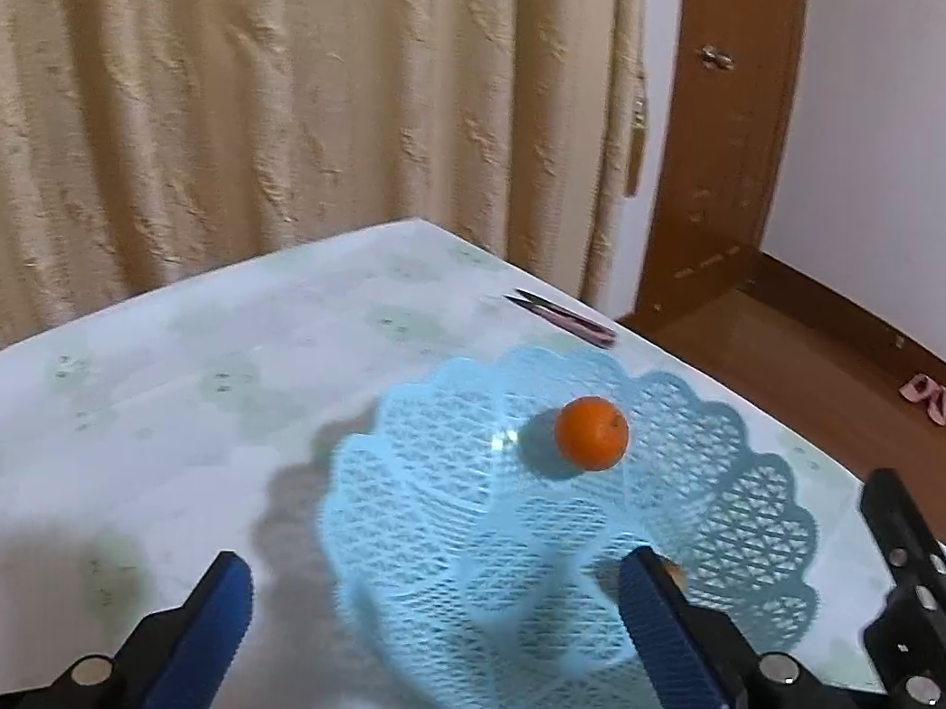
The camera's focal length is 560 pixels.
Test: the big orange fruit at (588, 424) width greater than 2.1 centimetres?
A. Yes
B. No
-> A.
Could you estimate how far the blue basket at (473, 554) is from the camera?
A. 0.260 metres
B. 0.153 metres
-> A.
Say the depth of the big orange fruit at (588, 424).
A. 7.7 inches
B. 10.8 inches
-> B.
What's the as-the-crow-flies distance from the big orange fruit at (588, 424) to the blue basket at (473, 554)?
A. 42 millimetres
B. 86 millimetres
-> B.
